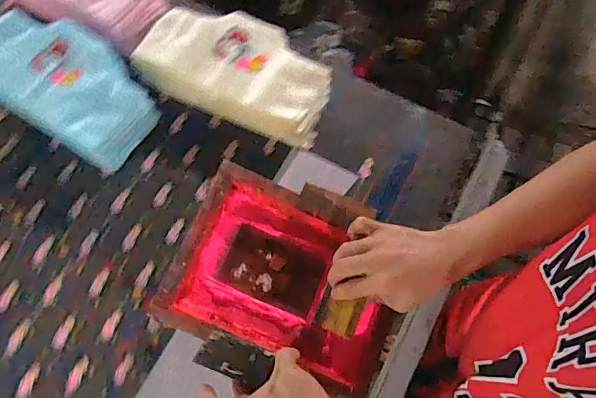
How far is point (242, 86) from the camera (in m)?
0.640
